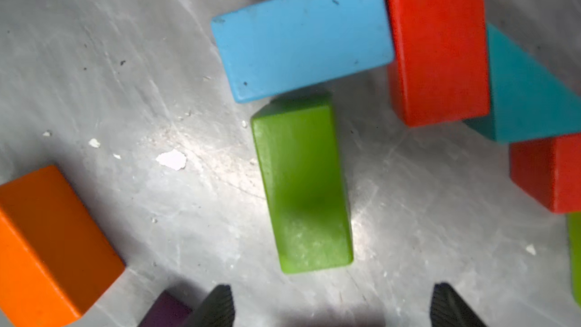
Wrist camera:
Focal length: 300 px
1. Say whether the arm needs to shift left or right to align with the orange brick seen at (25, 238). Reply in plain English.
Horizontally, the orange brick seen at (25, 238) is offset from the gripper to the left.
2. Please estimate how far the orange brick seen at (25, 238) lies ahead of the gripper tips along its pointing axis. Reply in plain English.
The along-axis distance from the fingertips to the orange brick seen at (25, 238) works out to 28 millimetres.
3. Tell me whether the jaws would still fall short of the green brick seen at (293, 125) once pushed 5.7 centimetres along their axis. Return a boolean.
False
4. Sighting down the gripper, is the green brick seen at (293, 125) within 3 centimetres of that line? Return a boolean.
False
